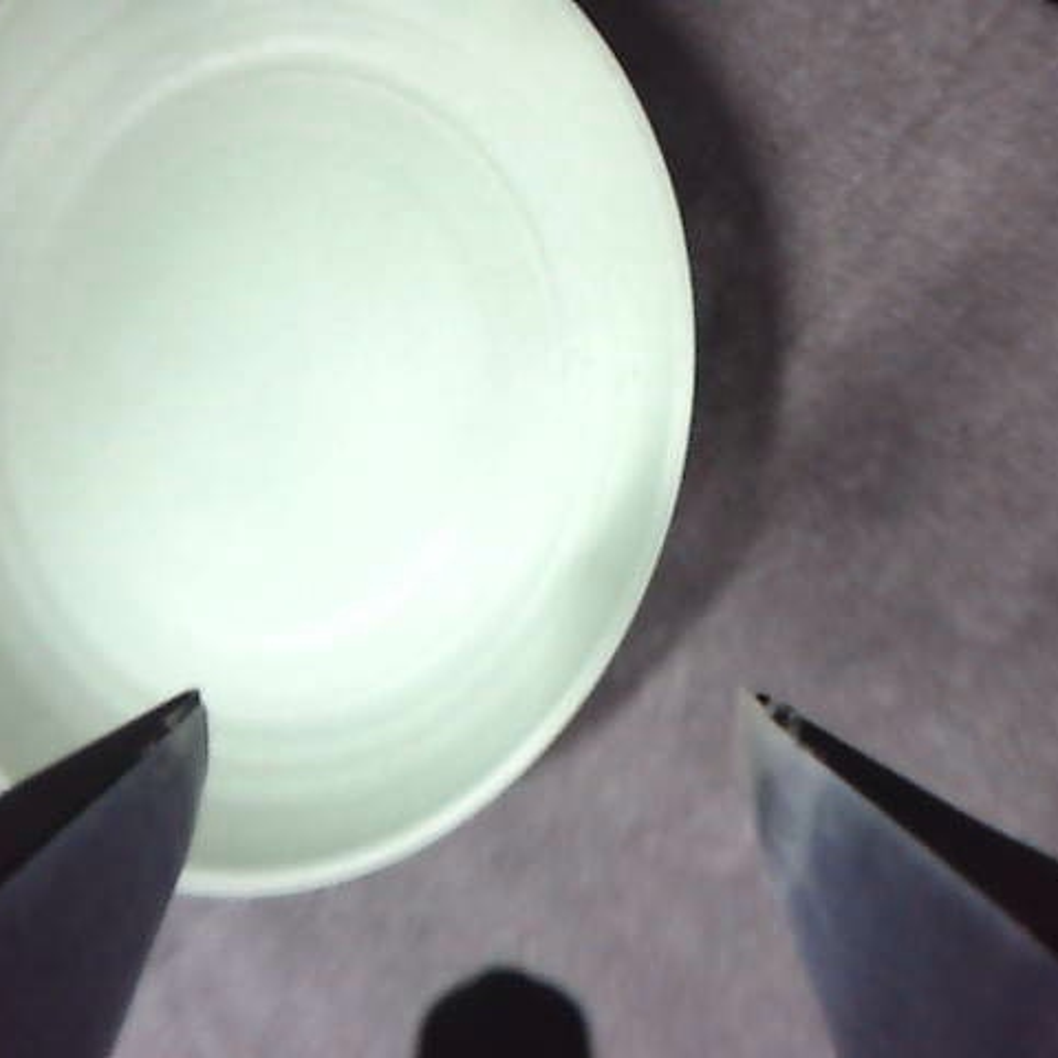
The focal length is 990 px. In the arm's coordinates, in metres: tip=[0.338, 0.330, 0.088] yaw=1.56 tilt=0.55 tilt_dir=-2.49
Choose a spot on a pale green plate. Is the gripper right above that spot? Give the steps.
Pale green plate: at (256, 397)
Where the gripper would land: (568, 689)
Gap right in the image ≈ -0.082 m
Gap up in the image ≈ 0.059 m
Image right, in the arm's axes = (cos(yaw), sin(yaw)) = (cos(1.56), sin(1.56)) = (0.011, 1.000)
Image up, in the arm's axes = (-sin(yaw), cos(yaw)) = (-1.000, 0.011)
Move = gap right × image right + gap up × image up = -0.082 × (0.011, 1.000) + 0.059 × (-1.000, 0.011) = (-0.060, -0.081) m
Goal = tip + move = (0.338, 0.330) + (-0.060, -0.081) = (0.278, 0.249) m
Distance to move = √((-0.060)² + (-0.081)²) = 0.101 m
Lined up (within 0.02 m)? 0.101 ≥ 0.02, so no
